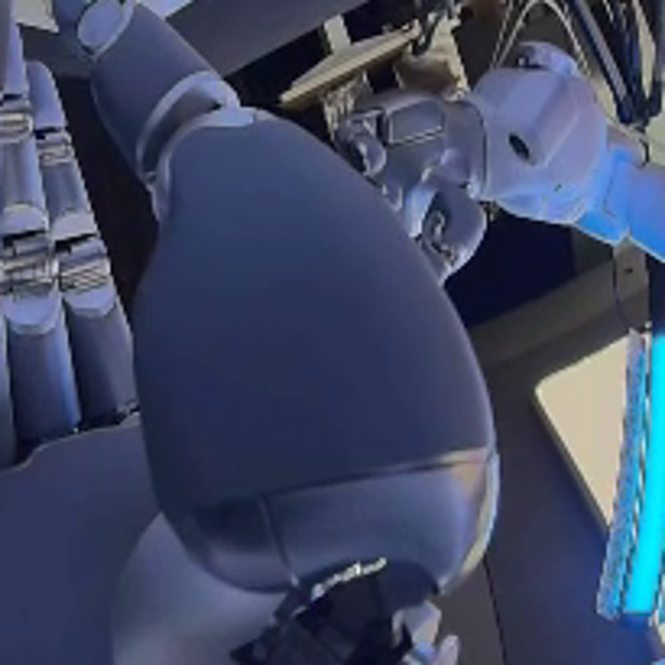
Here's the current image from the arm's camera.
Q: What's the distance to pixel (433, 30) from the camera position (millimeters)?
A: 1323
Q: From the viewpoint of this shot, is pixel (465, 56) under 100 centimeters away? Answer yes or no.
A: no
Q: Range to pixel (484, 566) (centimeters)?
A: 183.7
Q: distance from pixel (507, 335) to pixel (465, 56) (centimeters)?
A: 190.3
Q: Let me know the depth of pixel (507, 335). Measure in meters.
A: 3.044
